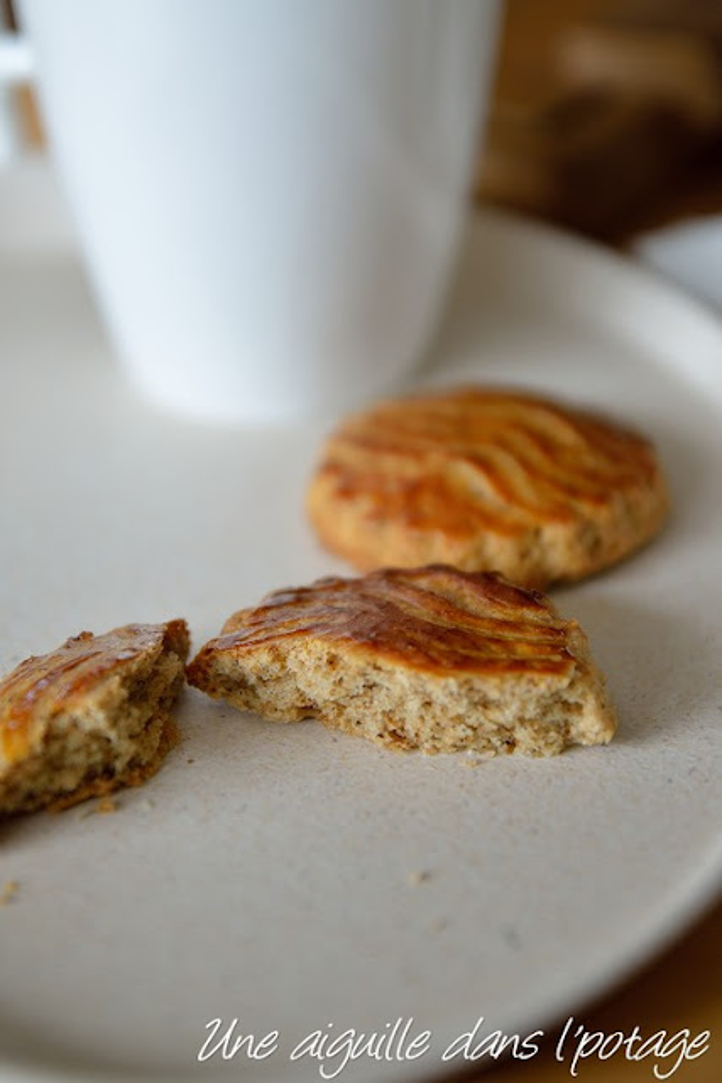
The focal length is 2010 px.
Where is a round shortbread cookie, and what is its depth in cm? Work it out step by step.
Location: (415, 664)
Edge pixels: (208, 643), (601, 681)
Span in pixels = sqrt((601 - 208)^2 + (681 - 643)^2) = 395 px
Actual span ≈ 5.6 cm
Distance = focal length * actual span / span in pixels = 2010 * 5.6 / 395 = 28.5 cm
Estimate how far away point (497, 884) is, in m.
0.263
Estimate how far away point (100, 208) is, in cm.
38.3
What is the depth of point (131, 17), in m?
0.346
